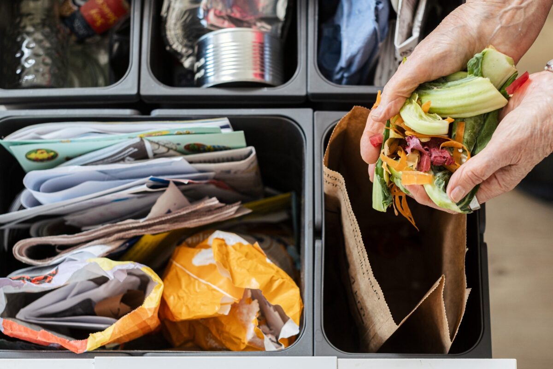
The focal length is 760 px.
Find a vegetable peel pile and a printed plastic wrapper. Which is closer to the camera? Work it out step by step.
Vegetable peel pile: at (442, 132), depth ≈ 62.8 cm
Printed plastic wrapper: at (228, 297), depth ≈ 73.6 cm
Comparison: 62.8 < 73.6
Closer to the camera: vegetable peel pile
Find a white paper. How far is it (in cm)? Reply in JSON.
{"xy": [108, 127], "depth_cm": 75.9}
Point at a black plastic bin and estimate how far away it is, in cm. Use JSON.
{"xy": [473, 262], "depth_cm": 74.2}
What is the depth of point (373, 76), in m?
0.83
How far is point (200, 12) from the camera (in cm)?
83.7
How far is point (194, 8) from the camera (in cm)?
84.5
